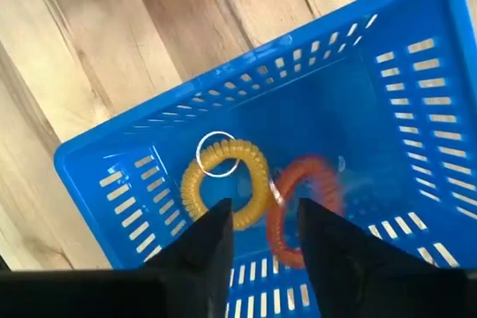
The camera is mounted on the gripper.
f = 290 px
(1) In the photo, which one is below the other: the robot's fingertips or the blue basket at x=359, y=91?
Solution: The robot's fingertips appear below the blue basket at x=359, y=91 in the photo.
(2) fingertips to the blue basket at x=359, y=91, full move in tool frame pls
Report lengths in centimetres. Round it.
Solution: In the end effector's own frame, reaching the blue basket at x=359, y=91 takes a move of 5 centimetres right, 4 centimetres up and 5 centimetres forward.
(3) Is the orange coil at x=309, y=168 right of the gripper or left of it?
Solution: To line up with the orange coil at x=309, y=168, the gripper must shift right.
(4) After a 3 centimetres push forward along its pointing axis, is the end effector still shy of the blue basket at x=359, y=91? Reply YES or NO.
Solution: YES.
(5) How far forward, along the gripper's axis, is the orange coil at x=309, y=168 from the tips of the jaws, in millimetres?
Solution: To be level with the orange coil at x=309, y=168, the gripper must still advance 42 millimetres.
